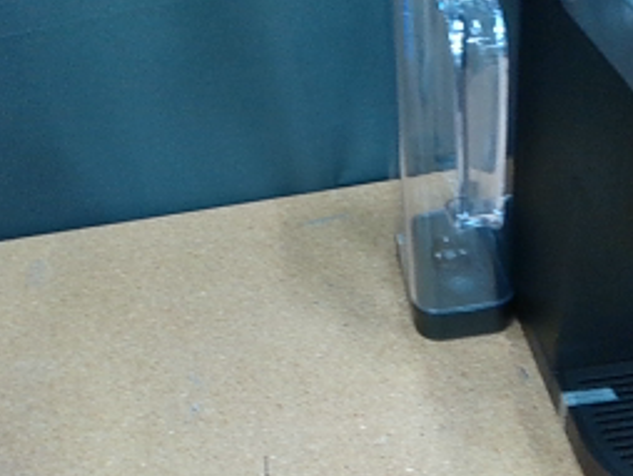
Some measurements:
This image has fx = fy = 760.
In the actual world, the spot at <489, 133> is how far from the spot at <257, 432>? About 26.7cm, straight-line.
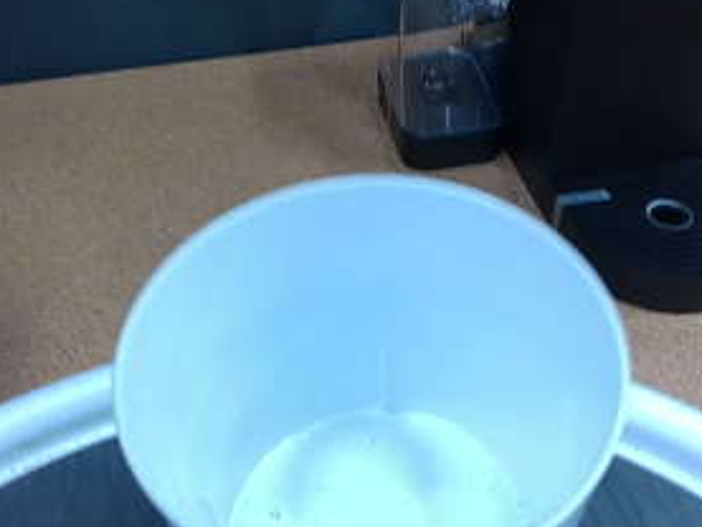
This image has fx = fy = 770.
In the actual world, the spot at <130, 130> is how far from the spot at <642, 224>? About 39.3cm, straight-line.
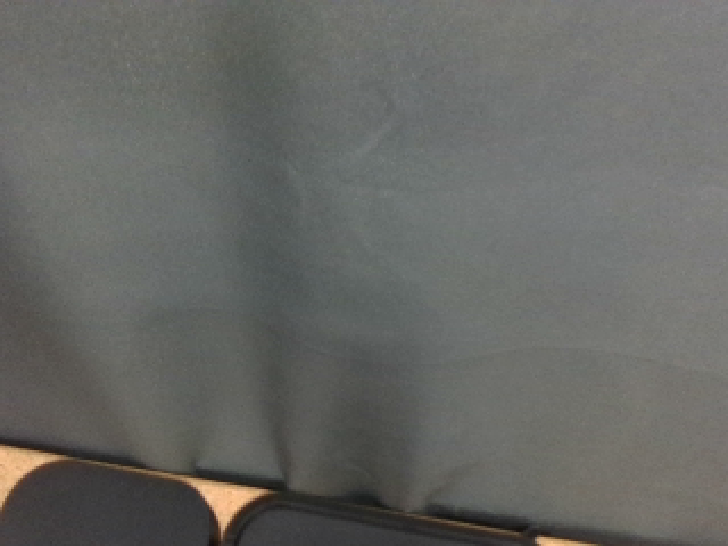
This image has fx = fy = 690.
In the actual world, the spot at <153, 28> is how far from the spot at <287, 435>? About 30.8cm, straight-line.
